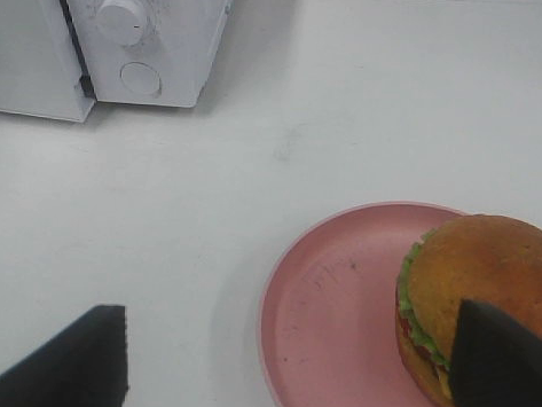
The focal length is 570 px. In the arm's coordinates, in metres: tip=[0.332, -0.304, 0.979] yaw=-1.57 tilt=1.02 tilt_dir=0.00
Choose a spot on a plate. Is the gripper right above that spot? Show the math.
Plate: at (324, 334)
Where the gripper would land: below the picture
Gap right in the picture ≈ 0.033 m
Gap up in the picture ≈ 0.117 m
Picture right, in the arm's axes = (cos(yaw), sin(yaw)) = (cos(-1.57), sin(-1.57)) = (0.001, -1.000)
Picture up, in the arm's axes = (-sin(yaw), cos(yaw)) = (1.000, 0.001)
Move = gap right × picture right + gap up × picture up = 0.033 × (0.001, -1.000) + 0.117 × (1.000, 0.001) = (0.117, -0.033) m
Target = tip + move = (0.332, -0.304) + (0.117, -0.033) = (0.449, -0.337) m
Length of the move = √(0.117² + (-0.033)²) = 0.122 m
Lined up (within 0.02 m)? 0.122 ≥ 0.02, so no
